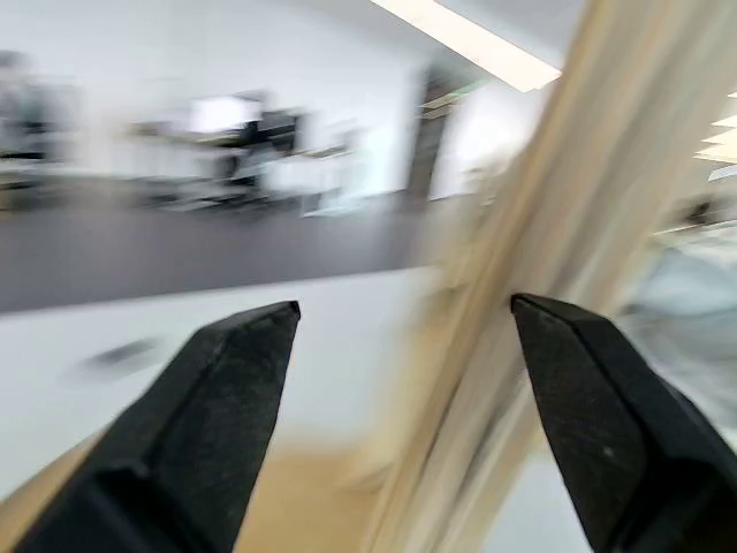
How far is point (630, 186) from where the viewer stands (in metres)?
0.093

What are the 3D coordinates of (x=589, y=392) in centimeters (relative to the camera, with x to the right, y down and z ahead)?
(3.7, 1.8, 6.3)

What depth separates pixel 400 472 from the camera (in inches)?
4.89

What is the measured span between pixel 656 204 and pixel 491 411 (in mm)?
76

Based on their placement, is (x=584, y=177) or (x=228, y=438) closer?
(x=228, y=438)

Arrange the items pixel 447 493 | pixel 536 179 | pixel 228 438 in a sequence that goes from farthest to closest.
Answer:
pixel 447 493 > pixel 536 179 > pixel 228 438

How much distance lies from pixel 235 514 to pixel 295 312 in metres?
0.048

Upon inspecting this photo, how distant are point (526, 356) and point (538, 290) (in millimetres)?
21

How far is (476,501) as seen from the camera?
0.125m

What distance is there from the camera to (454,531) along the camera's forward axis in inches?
5.10

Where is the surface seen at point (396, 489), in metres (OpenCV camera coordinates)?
(0.004, 0.070, 0.126)

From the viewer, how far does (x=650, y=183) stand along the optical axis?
0.308ft

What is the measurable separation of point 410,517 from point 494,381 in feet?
0.206

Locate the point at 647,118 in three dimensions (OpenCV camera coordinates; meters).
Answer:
(0.067, -0.045, 0.089)

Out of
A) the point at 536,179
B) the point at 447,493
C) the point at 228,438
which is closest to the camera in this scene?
the point at 228,438

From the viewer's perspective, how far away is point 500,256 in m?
0.095

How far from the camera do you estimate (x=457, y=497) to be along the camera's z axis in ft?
0.402

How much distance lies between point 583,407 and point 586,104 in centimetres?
7.0

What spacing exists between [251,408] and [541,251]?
0.268 ft

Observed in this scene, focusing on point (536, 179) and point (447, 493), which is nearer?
point (536, 179)

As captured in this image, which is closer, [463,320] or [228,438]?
[228,438]

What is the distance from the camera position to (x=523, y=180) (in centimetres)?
9.0

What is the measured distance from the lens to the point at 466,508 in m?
0.125
